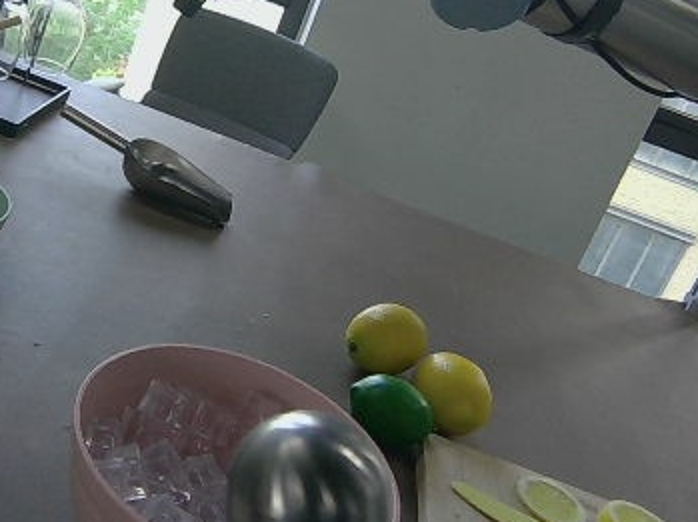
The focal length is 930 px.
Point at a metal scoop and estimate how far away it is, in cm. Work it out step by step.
Location: (165, 179)
Opposite edges: (62, 115), (228, 215)
Size in the image = √((228 - 62)² + (215 - 115)²) = 194 px
True size ≈ 23.4 cm
Depth = focal length × true size / size in the image = 930 × 23.4 / 194 = 112.2 cm
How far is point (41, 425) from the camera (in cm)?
65.3
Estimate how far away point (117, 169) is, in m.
1.146
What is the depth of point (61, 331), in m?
0.770
